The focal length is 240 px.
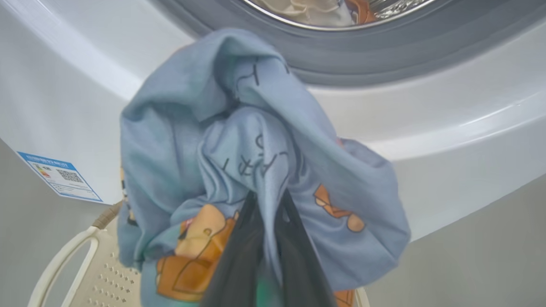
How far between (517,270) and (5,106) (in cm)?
89.6

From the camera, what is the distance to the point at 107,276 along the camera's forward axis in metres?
0.266

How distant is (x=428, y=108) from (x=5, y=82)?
37.8cm

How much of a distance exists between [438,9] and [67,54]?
307mm

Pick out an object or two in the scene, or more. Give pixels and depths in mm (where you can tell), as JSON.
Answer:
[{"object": "small blue label", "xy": [60, 176], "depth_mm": 315}, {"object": "cream garment", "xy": [304, 5]}, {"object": "steel drum", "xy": [399, 2]}, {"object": "blue-grey gasket", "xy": [399, 45], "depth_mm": 203}]

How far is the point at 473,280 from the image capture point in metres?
0.456

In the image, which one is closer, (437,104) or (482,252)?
(437,104)

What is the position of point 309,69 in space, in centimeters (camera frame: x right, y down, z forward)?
(3.0, -7.0, 19.8)

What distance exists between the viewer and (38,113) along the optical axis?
0.219 metres

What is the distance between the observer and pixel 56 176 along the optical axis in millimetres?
314

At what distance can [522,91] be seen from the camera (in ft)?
0.634

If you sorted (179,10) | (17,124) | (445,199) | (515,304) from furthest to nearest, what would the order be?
(515,304), (445,199), (17,124), (179,10)

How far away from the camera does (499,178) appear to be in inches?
10.78

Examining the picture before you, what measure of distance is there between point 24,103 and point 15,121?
4.0 cm

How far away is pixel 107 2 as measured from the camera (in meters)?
0.159

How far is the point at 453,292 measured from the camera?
17.05 inches

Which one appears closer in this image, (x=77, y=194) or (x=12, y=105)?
(x=12, y=105)

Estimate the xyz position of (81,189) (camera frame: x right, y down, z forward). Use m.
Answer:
(-0.281, 0.053, 0.341)
